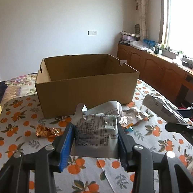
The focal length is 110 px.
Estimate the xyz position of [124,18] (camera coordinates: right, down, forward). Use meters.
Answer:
(0.609, -1.661, 1.889)

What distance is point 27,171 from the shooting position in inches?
2.21

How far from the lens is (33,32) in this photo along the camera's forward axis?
145.0 centimetres

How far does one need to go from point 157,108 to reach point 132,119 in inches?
5.17

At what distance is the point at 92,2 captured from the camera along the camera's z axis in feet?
4.963

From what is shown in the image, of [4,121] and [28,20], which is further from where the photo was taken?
[28,20]

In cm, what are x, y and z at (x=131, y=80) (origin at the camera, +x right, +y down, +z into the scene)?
(10.9, -5.0, 33.8)

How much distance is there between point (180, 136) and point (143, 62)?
1652mm

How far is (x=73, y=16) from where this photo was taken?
1.562 metres

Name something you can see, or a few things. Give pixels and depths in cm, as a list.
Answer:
- silver snack packet (97, 135): 9.7 cm
- orange-print bedspread (88, 182): 17.3 cm
- open cardboard box (88, 84): 28.8 cm

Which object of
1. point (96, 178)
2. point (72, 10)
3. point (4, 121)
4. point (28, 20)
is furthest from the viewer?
point (72, 10)

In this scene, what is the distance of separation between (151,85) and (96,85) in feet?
5.253

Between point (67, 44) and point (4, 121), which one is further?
point (67, 44)

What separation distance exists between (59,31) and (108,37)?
96.2 centimetres

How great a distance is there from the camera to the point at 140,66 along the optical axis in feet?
5.833

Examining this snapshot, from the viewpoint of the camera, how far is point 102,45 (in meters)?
2.094

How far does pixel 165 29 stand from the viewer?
4.812 feet

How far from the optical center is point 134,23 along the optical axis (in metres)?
2.034
